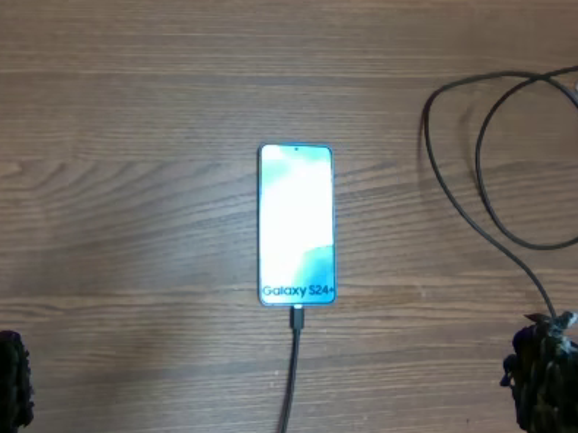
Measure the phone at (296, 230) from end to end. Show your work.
True size ~ 15.7 cm
Edges: (294, 144), (298, 303)
Size in pixels = sqrt((298 - 294)**2 + (303 - 144)**2) = 159 px
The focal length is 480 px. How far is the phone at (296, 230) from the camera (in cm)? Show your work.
Distance = focal length * true size / size in pixels = 480 * 15.7 / 159 = 47.4 cm
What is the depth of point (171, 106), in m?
0.48
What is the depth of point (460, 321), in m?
0.49
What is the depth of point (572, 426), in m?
0.08
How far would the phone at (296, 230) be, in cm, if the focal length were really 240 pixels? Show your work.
Distance = focal length * true size / size in pixels = 240 * 15.7 / 159 = 23.7 cm
